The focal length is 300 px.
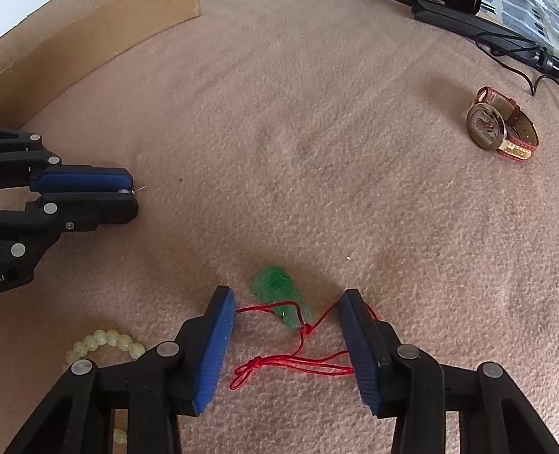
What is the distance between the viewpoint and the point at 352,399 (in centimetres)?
10.6

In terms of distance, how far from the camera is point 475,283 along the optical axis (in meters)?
0.123

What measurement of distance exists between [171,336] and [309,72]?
7.31 inches

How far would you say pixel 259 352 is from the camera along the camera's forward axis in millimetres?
116

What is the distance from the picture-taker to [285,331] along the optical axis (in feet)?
0.392

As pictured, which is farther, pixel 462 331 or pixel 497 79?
pixel 497 79

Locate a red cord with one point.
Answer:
(291, 366)

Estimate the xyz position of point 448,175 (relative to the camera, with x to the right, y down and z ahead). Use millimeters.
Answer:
(97, -29, 150)

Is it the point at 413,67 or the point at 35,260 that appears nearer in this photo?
the point at 35,260

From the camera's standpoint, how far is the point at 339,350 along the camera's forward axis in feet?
0.377

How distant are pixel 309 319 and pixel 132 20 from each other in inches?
11.02

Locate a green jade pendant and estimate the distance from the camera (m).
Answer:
[279, 291], 0.126 m

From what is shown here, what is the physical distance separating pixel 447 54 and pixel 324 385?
0.913 feet

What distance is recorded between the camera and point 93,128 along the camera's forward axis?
0.579ft

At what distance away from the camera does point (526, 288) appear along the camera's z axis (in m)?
0.119

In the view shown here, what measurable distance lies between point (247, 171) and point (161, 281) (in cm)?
7.1

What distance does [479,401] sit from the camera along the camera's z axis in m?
0.055

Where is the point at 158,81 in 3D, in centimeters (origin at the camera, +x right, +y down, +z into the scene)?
(-9.3, -11.0, 19.3)

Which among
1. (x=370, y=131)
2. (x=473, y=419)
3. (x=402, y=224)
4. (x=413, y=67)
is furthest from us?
(x=413, y=67)
